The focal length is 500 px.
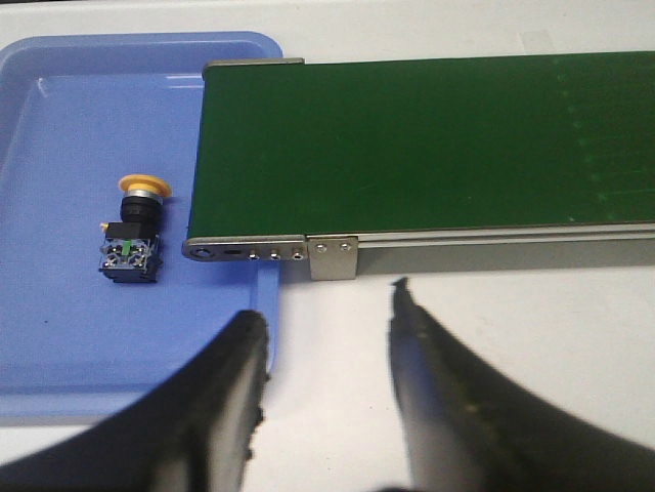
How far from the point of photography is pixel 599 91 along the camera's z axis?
36.9cm

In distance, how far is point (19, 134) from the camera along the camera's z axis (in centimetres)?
44.6

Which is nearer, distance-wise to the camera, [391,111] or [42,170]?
[391,111]

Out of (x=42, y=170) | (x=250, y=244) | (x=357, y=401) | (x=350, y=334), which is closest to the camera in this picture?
(x=250, y=244)

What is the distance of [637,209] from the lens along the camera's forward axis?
324 millimetres

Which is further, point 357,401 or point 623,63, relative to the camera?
point 623,63

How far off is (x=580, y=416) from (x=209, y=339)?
0.836 ft

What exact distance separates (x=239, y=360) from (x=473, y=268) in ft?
1.031

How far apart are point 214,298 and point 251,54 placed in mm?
228

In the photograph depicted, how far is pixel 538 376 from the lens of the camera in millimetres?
347

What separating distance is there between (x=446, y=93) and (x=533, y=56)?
0.077 meters

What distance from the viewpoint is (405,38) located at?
49.7 cm

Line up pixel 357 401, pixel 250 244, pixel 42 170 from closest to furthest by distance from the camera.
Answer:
pixel 250 244 → pixel 357 401 → pixel 42 170

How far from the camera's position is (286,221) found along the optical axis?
12.82 inches

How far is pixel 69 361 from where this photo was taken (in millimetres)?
351

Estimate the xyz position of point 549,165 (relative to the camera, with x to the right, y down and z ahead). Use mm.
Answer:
(149, -39, 341)

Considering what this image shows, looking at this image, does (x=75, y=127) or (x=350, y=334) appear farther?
(x=75, y=127)

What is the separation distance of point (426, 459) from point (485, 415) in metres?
0.028

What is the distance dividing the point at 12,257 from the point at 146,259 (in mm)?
119

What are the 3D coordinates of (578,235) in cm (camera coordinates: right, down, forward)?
(16.4, 0.8, 33.2)

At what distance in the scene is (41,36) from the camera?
456 millimetres

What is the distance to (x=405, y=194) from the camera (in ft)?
1.094

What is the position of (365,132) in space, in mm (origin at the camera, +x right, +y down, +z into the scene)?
(27, -65, 359)
